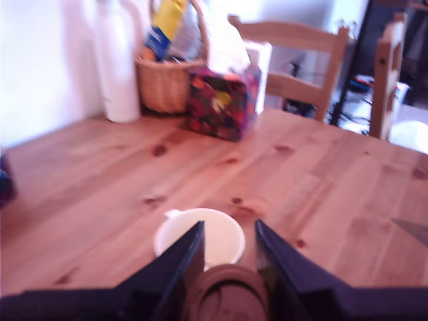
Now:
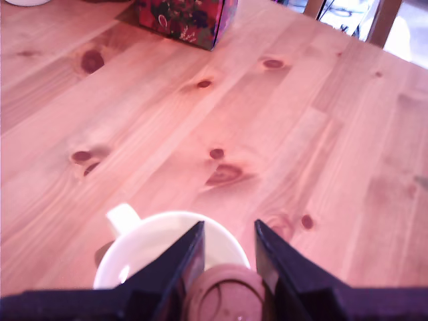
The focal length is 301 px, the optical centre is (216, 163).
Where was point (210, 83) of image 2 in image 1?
[236, 160]
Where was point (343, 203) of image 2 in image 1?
[329, 233]
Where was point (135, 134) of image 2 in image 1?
[183, 189]
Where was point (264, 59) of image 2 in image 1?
[275, 146]
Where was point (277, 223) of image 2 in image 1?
hidden
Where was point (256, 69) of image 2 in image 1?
[269, 151]
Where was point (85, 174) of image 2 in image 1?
[149, 210]
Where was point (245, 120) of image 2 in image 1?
[259, 181]
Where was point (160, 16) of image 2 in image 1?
[204, 123]
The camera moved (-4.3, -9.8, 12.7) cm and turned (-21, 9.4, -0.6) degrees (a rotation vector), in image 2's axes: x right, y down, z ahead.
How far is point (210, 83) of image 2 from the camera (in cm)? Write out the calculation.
Same point in image 1: (236, 160)
Lens distortion: small
Corrected for the turn = (236, 160) rotated by (21, -9.4, 0.6) degrees = (186, 44)
Disparity in y = 44 - 83 = -39 px
Pixels from centre = 44 - 163 = -119 px
Depth = (focal length * move down - pixels from centre * move ahead) / disparity = (301 * (-9.8) - (-119) * 12.7) / (-39) = (-2949.8 - (-1511.3)) / (-39) = -1438.5 / (-39) = 36.9 cm
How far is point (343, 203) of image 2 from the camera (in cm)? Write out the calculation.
Same point in image 1: (329, 233)
Lens distortion: small
Corrected for the turn = (329, 233) rotated by (21, -9.4, 0.6) degrees = (274, 121)
Disparity in y = 121 - 203 = -82 px
Pixels from centre = 121 - 163 = -42 px
Depth = (focal length * move down - pixels from centre * move ahead) / disparity = (301 * (-9.8) - (-42) * 12.7) / (-82) = (-2949.8 - (-533.4)) / (-82) = -2416.4 / (-82) = 29.5 cm
